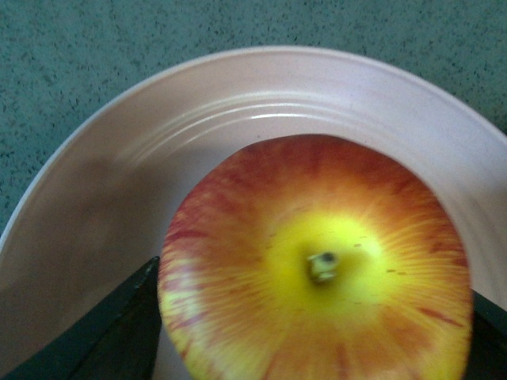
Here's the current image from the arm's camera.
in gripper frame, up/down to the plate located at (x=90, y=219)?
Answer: Estimate: 0.003 m up.
